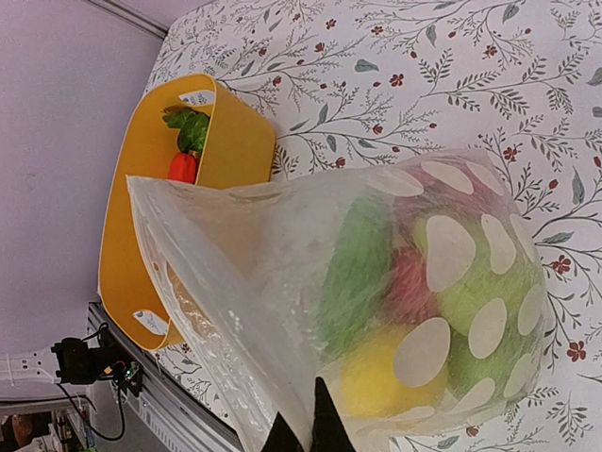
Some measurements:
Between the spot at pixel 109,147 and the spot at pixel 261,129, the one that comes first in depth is the spot at pixel 261,129.
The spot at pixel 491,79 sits 0.25 m from the camera.
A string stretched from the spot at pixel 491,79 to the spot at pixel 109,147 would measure 0.77 m.
